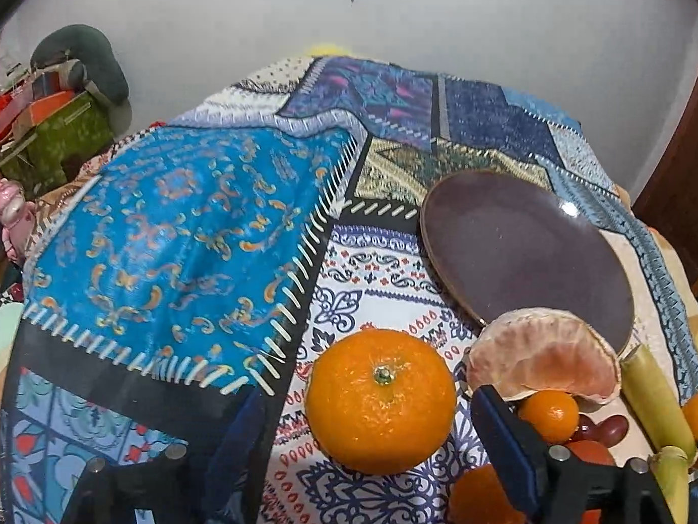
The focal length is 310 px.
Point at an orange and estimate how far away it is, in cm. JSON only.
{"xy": [381, 401], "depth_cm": 10.7}
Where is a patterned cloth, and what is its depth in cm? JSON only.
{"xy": [176, 243], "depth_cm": 16.2}
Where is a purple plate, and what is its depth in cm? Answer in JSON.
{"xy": [524, 253], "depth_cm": 22.3}
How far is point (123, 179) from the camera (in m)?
0.17
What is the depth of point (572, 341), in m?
0.13
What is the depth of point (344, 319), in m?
0.17
